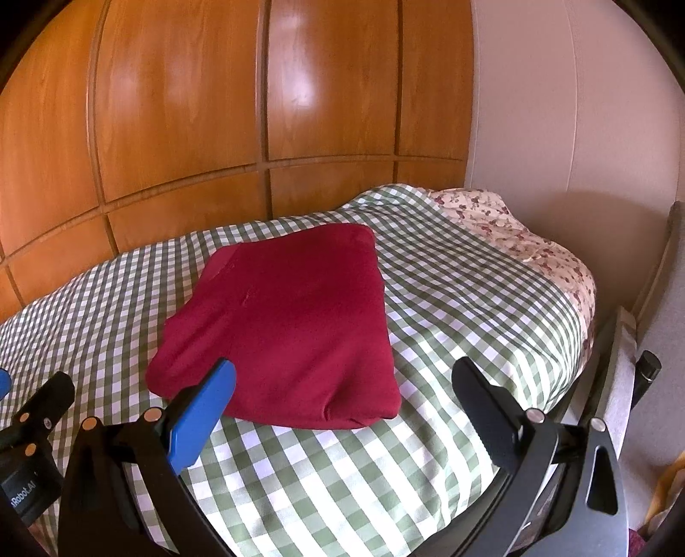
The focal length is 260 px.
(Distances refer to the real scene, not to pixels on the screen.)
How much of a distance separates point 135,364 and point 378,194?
2.067ft

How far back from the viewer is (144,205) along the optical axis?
44.8cm

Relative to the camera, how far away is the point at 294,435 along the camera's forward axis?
0.645 feet

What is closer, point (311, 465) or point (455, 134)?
point (311, 465)

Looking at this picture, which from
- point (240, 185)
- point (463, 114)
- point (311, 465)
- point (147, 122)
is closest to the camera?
point (311, 465)

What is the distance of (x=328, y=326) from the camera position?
0.793 feet

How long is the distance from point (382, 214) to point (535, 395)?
49.6 cm

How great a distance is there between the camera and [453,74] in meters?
0.589

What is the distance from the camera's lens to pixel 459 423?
0.209 meters

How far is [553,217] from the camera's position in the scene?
1.900 ft

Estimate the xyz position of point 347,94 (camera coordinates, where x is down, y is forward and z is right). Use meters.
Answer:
(-0.492, 0.537, 0.017)

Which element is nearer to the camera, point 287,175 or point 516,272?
point 516,272

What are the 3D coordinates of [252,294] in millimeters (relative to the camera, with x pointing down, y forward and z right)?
(6, 271, -94)

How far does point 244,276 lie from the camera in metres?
0.296

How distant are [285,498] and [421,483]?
0.355 ft

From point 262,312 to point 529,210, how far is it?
0.822 metres

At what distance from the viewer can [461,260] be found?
1.528ft

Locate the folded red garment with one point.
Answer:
(291, 326)
